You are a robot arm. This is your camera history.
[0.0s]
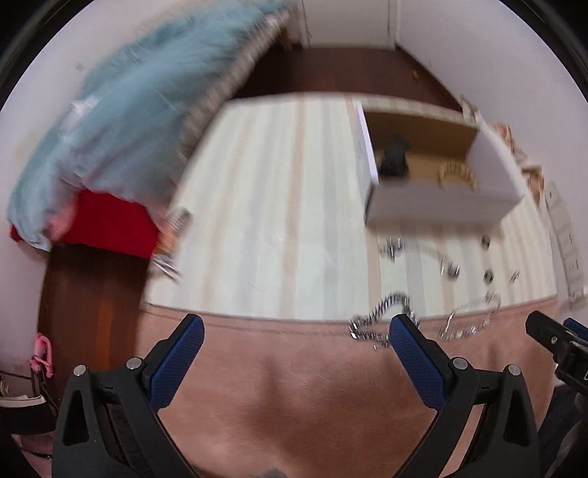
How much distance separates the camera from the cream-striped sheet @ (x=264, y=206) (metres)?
0.257 metres
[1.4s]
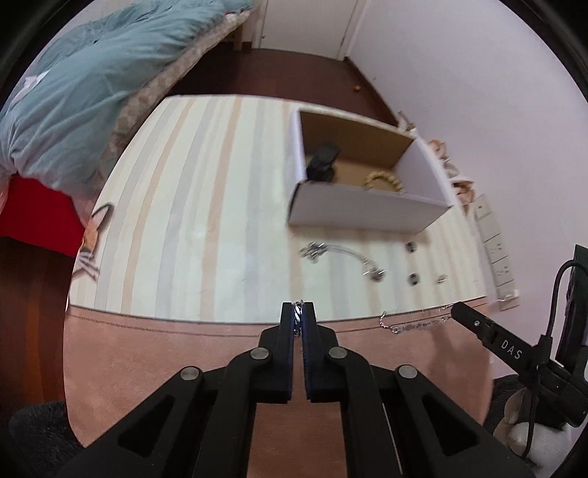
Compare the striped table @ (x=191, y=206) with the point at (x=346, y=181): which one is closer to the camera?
The striped table @ (x=191, y=206)
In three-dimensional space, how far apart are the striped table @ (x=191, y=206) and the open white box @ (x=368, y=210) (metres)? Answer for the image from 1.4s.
0.188 metres
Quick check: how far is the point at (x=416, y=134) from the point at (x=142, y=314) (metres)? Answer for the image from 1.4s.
1.138 metres
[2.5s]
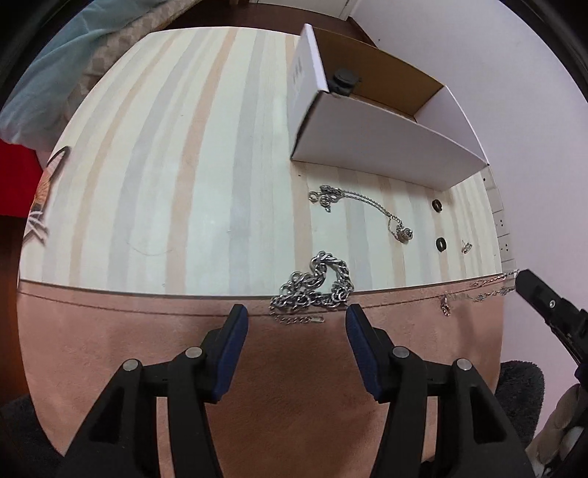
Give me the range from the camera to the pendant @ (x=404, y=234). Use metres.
0.176 metres
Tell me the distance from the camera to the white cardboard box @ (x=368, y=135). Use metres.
0.134 metres
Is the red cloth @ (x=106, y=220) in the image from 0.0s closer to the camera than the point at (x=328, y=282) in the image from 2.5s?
Nope
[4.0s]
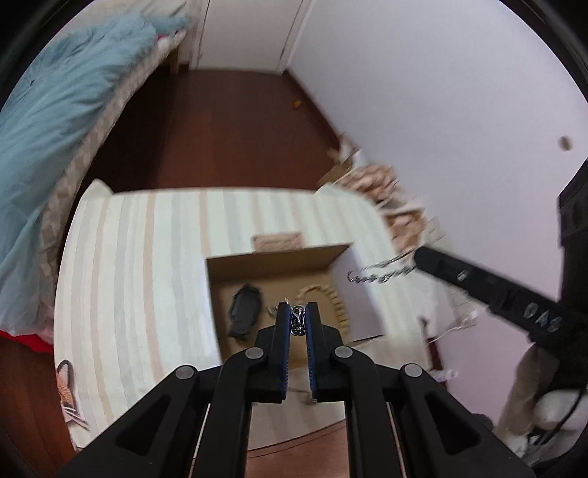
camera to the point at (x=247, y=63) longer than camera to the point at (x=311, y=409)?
Yep
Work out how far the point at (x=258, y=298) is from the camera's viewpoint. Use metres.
0.233 metres
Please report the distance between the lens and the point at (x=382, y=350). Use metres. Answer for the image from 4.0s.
0.295 metres
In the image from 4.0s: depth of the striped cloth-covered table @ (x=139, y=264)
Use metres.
0.245 metres
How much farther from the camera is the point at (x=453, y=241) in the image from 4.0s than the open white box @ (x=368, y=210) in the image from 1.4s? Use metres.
0.472 metres
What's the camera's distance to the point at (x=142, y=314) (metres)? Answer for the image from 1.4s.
0.171 metres
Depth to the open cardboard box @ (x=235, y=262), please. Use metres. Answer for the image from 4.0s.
0.235 metres
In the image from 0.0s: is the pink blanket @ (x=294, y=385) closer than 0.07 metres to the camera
Nope
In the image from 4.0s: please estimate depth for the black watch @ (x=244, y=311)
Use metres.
0.215 metres
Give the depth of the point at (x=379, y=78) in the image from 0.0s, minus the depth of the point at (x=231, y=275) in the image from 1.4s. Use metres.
0.937 metres
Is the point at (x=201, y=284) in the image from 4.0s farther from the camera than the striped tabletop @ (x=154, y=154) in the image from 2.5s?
Yep
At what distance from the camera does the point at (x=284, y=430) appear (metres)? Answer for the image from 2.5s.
0.118 metres
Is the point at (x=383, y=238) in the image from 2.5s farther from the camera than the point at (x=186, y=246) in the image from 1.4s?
Nope
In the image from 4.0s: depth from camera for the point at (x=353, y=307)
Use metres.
0.281 metres
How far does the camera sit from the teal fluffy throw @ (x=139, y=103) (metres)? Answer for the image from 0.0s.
0.239 metres
